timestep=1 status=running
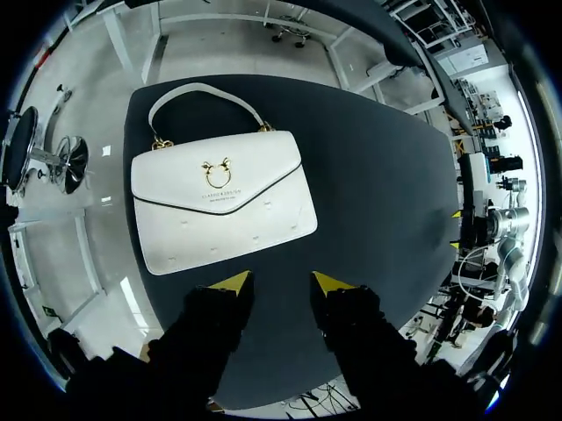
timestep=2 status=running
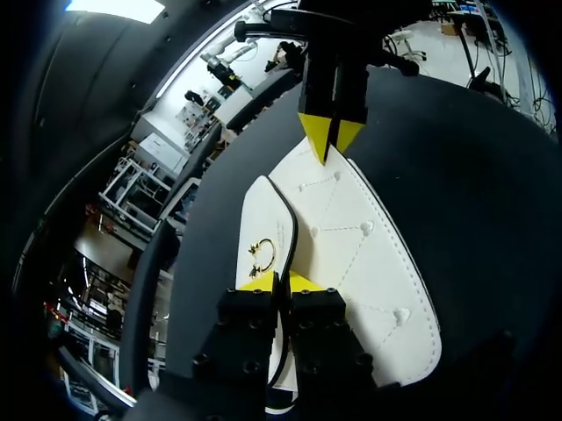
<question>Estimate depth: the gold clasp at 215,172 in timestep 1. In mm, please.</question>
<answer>The depth is 174 mm.</answer>
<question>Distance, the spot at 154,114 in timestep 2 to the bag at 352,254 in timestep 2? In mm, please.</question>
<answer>roughly 6855 mm</answer>
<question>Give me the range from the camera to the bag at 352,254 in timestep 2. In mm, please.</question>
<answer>I'd estimate 97 mm.</answer>
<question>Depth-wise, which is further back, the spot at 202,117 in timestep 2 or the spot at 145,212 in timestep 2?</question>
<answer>I think the spot at 202,117 in timestep 2.</answer>
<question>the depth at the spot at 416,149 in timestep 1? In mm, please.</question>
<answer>Roughly 427 mm.</answer>
